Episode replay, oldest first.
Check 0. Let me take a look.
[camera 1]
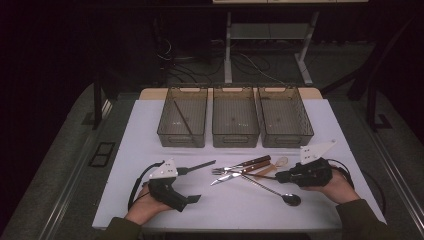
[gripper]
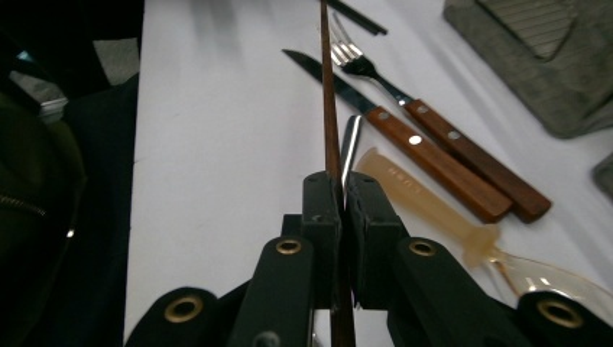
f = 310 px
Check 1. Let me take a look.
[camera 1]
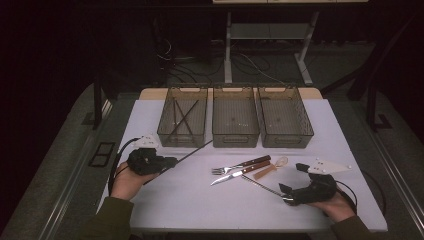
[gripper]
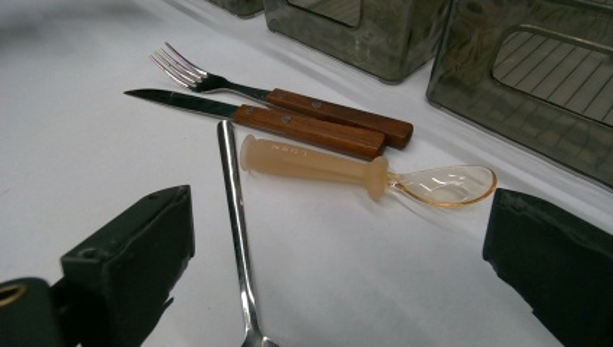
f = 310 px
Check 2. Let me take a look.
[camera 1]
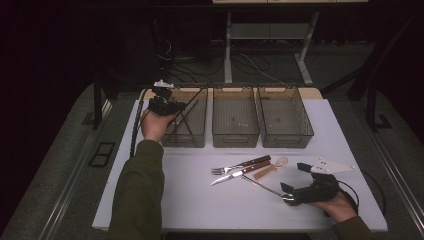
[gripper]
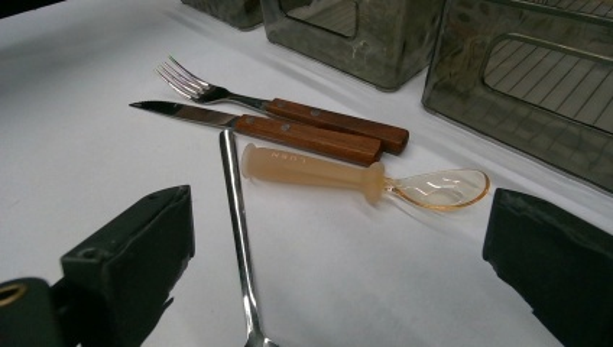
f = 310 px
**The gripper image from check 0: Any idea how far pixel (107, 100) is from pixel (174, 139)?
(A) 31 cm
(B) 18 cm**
B

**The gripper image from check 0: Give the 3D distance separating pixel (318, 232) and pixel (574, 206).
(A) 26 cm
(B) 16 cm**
B

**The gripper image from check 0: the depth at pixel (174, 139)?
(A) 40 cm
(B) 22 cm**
B

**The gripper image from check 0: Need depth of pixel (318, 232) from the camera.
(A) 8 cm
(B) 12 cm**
A

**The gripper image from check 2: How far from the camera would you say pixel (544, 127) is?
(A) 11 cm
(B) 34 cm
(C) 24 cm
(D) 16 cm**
D

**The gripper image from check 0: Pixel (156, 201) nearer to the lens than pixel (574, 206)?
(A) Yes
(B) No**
B

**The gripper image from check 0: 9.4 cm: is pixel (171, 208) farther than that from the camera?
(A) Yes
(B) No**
A

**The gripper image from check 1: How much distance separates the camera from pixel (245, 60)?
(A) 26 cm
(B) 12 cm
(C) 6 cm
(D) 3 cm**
A

